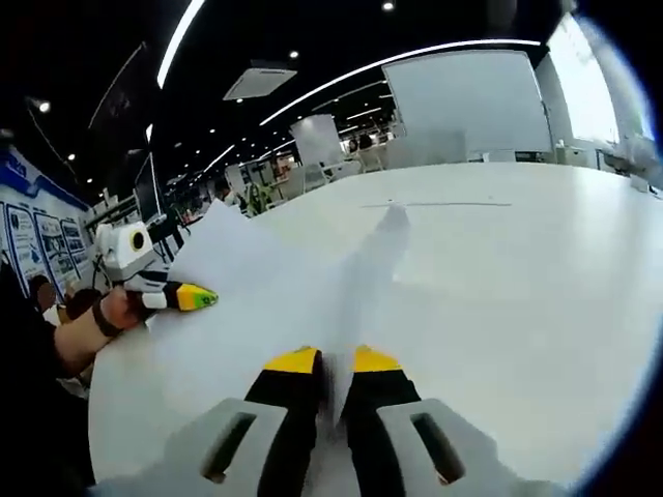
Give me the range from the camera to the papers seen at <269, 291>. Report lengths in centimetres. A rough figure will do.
Around 22 cm
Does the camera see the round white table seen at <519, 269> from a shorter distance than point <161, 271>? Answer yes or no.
Yes
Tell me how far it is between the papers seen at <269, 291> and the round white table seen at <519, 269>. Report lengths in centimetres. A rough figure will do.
Around 24 cm
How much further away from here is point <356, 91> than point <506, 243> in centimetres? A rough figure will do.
Around 421 cm
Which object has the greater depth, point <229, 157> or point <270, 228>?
Point <229, 157>
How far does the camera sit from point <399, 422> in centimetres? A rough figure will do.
Around 5 cm
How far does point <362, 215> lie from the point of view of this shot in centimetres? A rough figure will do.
Around 39 cm
